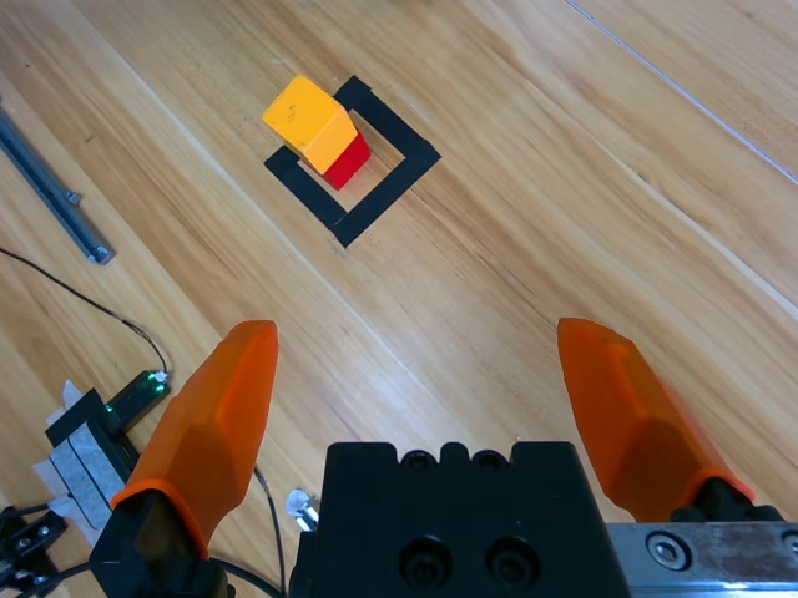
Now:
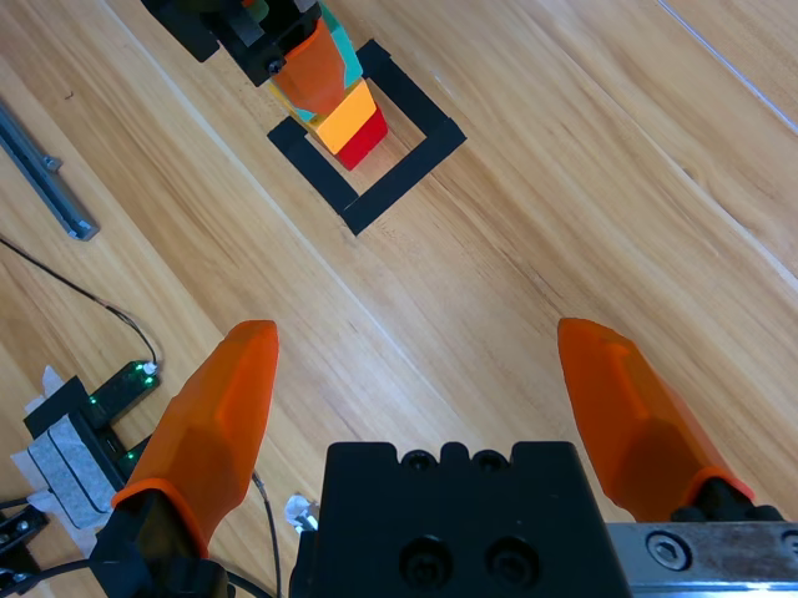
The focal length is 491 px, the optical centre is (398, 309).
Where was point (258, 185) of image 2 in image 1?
[257, 207]
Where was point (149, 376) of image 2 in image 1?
[160, 384]
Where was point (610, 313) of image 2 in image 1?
[579, 305]
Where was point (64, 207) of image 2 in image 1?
[83, 235]
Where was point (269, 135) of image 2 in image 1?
[266, 163]
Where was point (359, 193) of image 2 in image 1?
[347, 210]
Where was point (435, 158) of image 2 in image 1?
[414, 176]
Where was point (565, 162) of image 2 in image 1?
[530, 173]
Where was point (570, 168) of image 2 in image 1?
[535, 178]
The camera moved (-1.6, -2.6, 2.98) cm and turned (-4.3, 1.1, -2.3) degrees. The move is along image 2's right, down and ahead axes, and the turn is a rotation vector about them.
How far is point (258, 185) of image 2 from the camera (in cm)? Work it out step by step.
In image 1: (257, 207)
Lens distortion: small
With the camera's turn undone = (257, 207) rotated by (4.3, -1.1, 2.3) degrees = (249, 161)
Disparity in y = 161 − 185 = -24 px
Pixels from centre = 161 − 309 = -148 px
Depth = (focal length × move down − pixels from centre × move ahead) ÷ disparity = (491 × (-2.6) − (-148) × 2.98) ÷ (-24) = (-1276.6 − (-441.04)) ÷ (-24) = -835.56 ÷ (-24) = 34.8 cm
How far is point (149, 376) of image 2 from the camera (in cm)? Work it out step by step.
In image 1: (160, 384)
Lens distortion: small
With the camera's turn undone = (160, 384) rotated by (4.3, -1.1, 2.3) degrees = (148, 337)
Disparity in y = 337 − 376 = -39 px
Pixels from centre = 337 − 309 = 28 px
Depth = (focal length × move down − pixels from centre × move ahead) ÷ disparity = (491 × (-2.6) − 28 × 2.98) ÷ (-39) = (-1276.6 − 83.44) ÷ (-39) = -1360.04 ÷ (-39) = 34.9 cm
